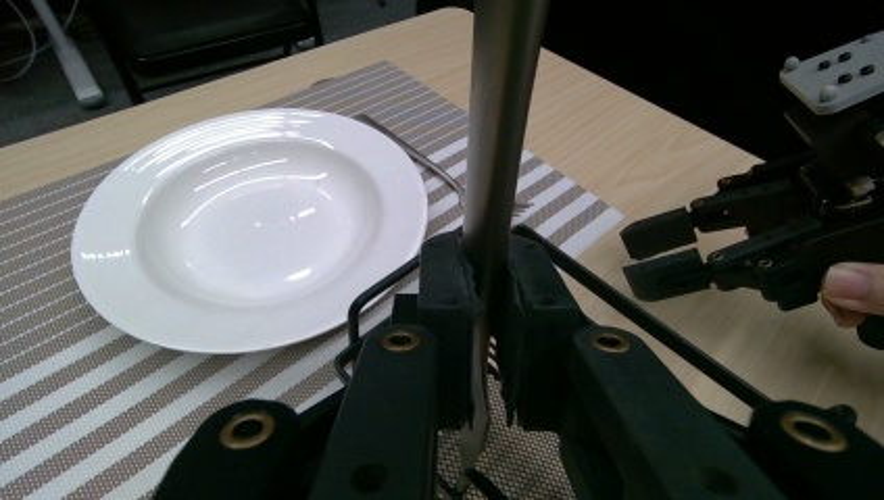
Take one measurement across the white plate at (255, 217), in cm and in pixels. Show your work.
True span: about 20.3 cm
Edge pixels: (73, 260), (425, 202)
Span in pixels = sqrt((425 - 73)^2 + (260 - 202)^2) = 357 px
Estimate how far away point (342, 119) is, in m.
0.350
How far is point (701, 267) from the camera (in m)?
0.234
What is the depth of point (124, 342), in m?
0.257
